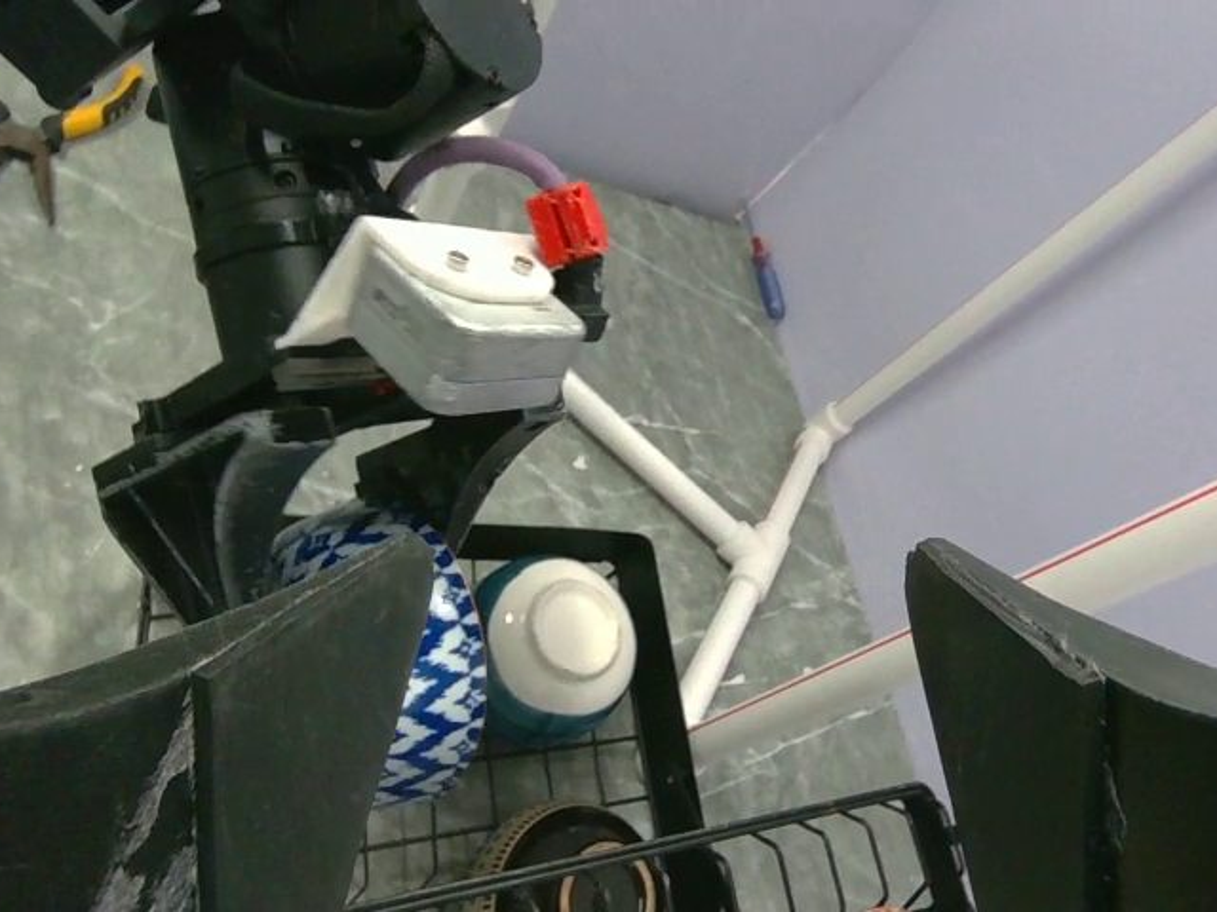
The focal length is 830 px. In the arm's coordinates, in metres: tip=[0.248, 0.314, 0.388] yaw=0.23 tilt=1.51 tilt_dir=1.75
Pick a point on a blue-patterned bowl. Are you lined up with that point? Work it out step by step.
Blue-patterned bowl: pixel (339, 532)
Going straight down, the gripper lands at: (258, 861)
Error right in the image ≈ -0.035 m (as if seen from straight overhead; perspective puts the point's pixel right of the landing spot)
Error up in the image ≈ 0.071 m
Image right, in the arm's axes = (cos(yaw), sin(yaw)) = (cos(0.23), sin(0.23)) = (0.974, 0.228)
Image up, in the arm's axes = (-sin(yaw), cos(yaw)) = (-0.228, 0.974)
Move = error right × image right + error up × image up = -0.035 × (0.974, 0.228) + 0.071 × (-0.228, 0.974) = (-0.050, 0.061) m
Target = tip + move = (0.248, 0.314) + (-0.050, 0.061) = (0.198, 0.375) m
Distance to move = √((-0.050)² + 0.061²) = 0.079 m
Lined up (within 0.02 m)? 0.079 ≥ 0.02, so no
